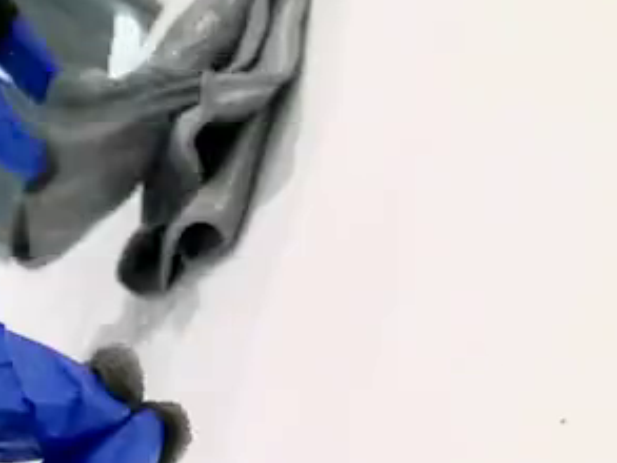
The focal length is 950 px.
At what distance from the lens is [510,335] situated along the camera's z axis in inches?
8.80

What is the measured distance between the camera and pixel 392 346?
10.28 inches

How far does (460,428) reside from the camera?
22.1cm

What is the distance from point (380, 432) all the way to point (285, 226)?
14.0 centimetres

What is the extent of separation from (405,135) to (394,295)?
0.231 ft

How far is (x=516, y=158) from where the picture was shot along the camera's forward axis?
26.2 centimetres

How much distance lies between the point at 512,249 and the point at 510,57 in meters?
0.08

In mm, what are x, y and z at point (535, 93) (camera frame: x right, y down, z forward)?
(61, -37, 272)

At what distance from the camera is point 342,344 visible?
285 millimetres

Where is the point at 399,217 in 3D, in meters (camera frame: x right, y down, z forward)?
(0.028, -0.004, 0.298)

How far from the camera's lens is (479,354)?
229 millimetres

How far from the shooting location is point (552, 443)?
0.20 meters

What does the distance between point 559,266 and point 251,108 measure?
261mm

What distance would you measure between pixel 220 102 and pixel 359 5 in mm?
78

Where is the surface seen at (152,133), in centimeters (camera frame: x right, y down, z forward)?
(-8.2, -5.2, 50.4)

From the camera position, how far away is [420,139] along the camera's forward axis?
1.030ft

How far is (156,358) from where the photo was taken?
41.3 cm
